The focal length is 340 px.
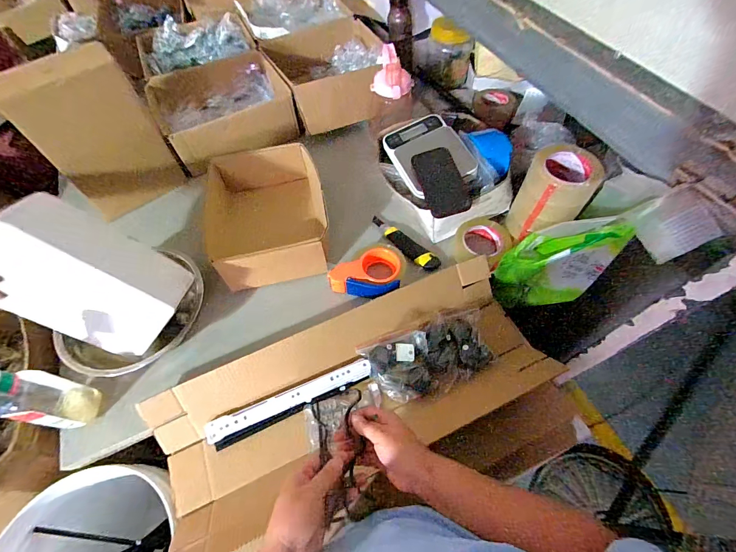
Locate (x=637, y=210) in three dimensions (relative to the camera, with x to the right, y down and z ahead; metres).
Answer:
(0.407, -0.099, 0.519)

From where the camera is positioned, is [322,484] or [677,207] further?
[677,207]

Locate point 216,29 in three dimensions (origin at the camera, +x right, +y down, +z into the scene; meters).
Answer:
(-0.465, -0.754, 1.053)

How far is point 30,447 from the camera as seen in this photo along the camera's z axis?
0.580 metres

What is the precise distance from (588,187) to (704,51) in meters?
0.221

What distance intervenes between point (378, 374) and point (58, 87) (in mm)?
783

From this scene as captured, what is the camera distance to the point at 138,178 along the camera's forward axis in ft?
2.609

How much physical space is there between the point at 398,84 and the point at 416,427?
2.413ft

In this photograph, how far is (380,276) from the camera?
2.212ft

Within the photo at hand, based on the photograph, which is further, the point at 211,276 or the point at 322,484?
the point at 211,276

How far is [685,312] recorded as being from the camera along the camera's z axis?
536 millimetres

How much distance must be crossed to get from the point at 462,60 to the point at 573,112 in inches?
23.39

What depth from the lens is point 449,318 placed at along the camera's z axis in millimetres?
661

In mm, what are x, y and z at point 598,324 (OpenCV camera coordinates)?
(478, 102, 710)

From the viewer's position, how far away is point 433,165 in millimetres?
735

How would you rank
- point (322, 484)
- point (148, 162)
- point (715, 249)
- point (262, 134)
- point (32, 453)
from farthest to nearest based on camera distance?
point (262, 134)
point (148, 162)
point (32, 453)
point (715, 249)
point (322, 484)

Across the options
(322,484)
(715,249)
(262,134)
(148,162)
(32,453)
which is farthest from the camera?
(262,134)

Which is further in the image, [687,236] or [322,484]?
[687,236]

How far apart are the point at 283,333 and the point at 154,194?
1.615ft

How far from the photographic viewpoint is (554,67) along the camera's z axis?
58.3cm

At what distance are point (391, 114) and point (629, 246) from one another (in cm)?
60.6

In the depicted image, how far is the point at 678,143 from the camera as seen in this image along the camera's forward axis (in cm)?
45.0

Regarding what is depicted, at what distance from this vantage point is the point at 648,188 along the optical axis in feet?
1.634
